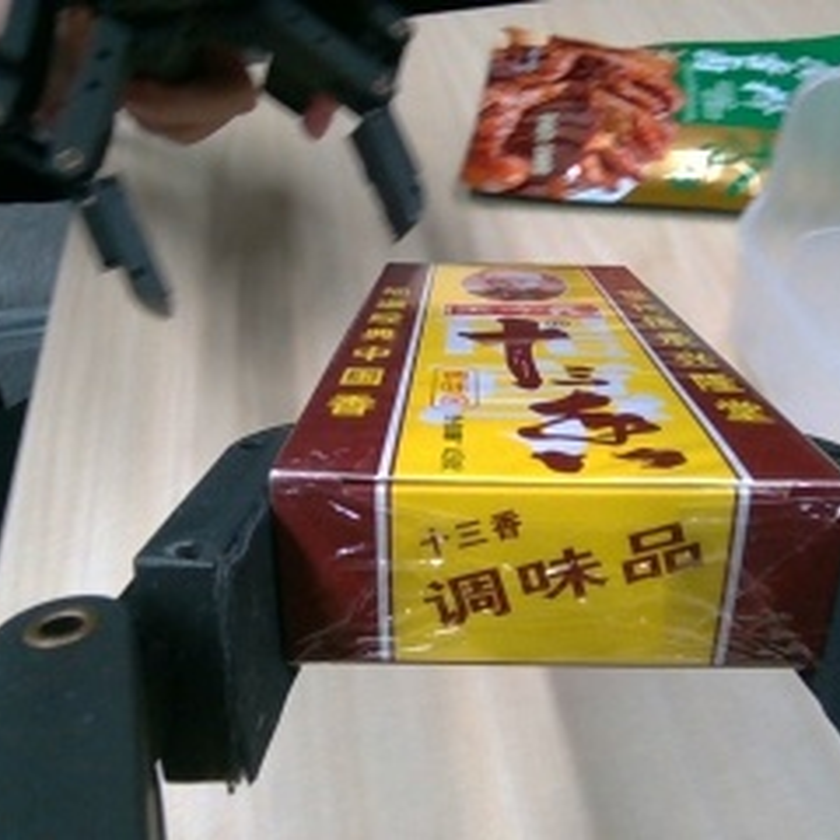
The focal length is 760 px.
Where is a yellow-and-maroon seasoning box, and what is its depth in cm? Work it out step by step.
Location: (544, 474)
Endpoints: (278, 461), (838, 468)
Apparent span = √((838 - 278)² + (468 - 461)²) = 560 px
Actual span ≈ 5.9 cm
Depth = focal length · actual span / apparent span = 760 · 5.9 / 560 = 8.0 cm
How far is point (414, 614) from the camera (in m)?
0.081
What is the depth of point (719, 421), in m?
0.092
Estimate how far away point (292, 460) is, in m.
0.080
